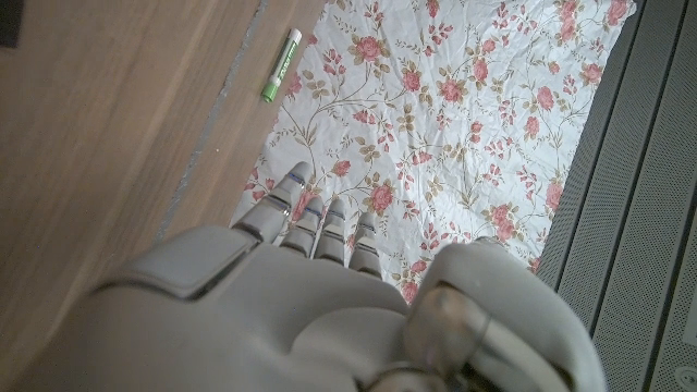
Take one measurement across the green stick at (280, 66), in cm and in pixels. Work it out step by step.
True size: about 12.7 cm
Edges: (265, 100), (297, 30)
Size in pixels = sqrt((297 - 265)^2 + (100 - 30)^2) = 77 px
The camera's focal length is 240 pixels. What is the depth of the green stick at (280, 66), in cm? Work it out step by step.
Distance = focal length * true size / size in pixels = 240 * 12.7 / 77 = 39.6 cm
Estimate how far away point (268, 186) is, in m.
0.54
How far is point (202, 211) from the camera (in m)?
0.34
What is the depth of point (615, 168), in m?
1.40
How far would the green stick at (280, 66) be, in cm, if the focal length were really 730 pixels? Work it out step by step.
Distance = focal length * true size / size in pixels = 730 * 12.7 / 77 = 120.4 cm
